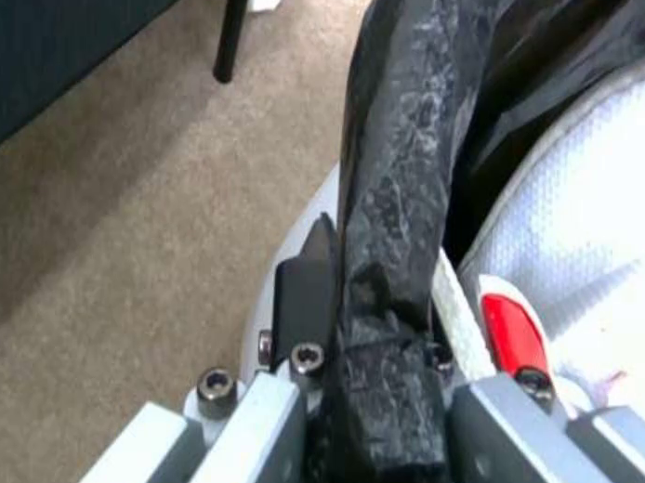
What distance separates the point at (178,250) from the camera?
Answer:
About 47.2 centimetres from the camera.
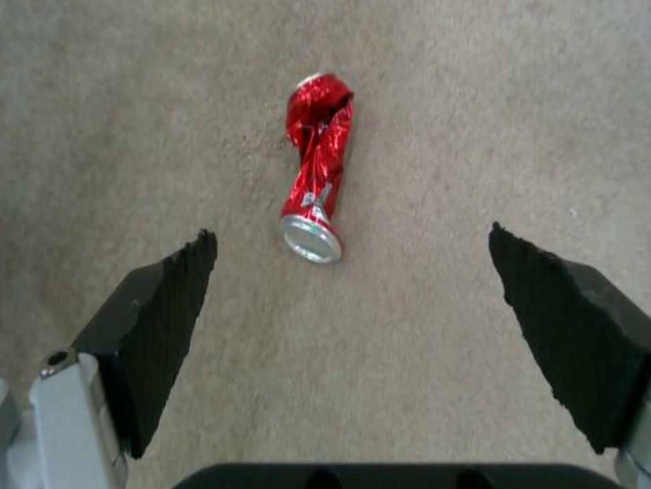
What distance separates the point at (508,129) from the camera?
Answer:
About 26.9 centimetres from the camera.
